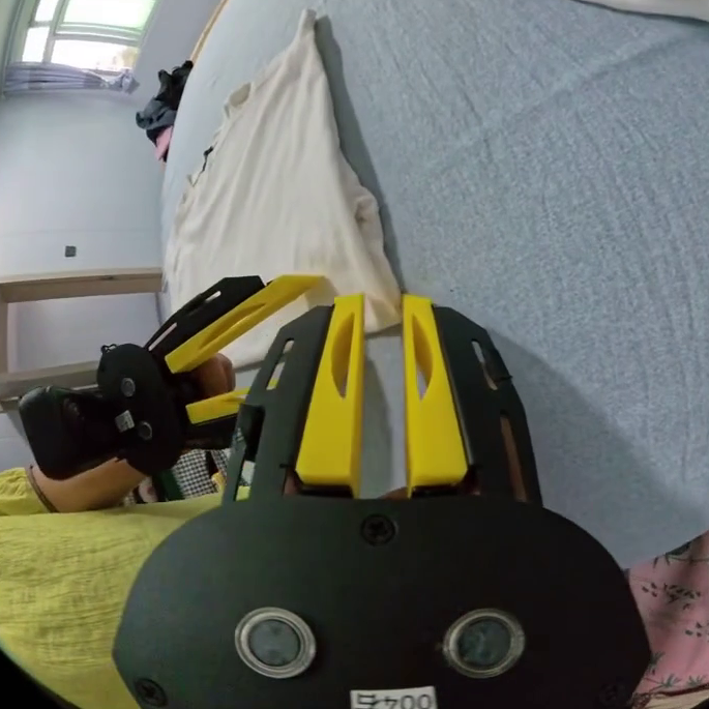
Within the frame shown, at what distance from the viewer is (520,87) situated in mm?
127

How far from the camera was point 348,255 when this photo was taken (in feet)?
0.802

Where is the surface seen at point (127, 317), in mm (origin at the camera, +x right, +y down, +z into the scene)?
(-2641, -330, 2794)

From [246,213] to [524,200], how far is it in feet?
1.263

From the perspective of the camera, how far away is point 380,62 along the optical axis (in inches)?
7.77

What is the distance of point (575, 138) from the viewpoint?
0.116 meters

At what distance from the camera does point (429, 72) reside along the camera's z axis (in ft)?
0.557

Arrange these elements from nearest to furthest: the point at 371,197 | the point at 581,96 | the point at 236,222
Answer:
1. the point at 581,96
2. the point at 371,197
3. the point at 236,222

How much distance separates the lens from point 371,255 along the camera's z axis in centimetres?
23.4

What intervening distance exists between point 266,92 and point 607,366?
0.544m

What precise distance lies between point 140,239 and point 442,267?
11.760 feet

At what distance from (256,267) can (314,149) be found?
18.9 centimetres

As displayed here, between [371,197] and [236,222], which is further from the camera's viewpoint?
[236,222]

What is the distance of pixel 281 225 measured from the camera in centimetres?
32.5

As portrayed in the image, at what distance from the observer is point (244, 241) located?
0.406 metres

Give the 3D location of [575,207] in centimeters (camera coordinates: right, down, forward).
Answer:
(13.9, -8.9, 13.2)

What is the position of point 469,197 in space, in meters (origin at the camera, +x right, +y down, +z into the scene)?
(0.084, -0.115, 0.181)

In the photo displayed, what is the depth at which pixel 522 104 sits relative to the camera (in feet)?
0.431

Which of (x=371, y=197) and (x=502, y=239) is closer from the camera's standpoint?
(x=502, y=239)

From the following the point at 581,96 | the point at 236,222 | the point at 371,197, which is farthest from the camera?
the point at 236,222

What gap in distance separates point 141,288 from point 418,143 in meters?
3.610

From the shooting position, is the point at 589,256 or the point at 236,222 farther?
the point at 236,222

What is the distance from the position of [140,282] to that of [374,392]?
3458mm
